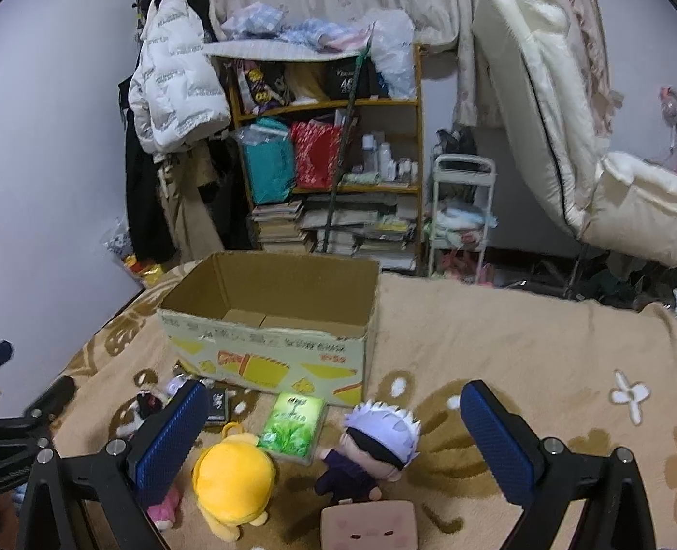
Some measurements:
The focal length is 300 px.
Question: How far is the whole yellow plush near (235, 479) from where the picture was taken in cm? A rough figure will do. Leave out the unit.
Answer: 21

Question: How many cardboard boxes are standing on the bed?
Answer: There is one cardboard box on the bed.

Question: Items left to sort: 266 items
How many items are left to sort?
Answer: There are 266 items left to sort.

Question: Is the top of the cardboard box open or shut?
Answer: Open

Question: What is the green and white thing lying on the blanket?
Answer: It is a small green and white packet wrapped in plastic.

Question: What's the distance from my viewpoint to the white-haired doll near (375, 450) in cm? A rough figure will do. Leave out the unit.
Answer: 23

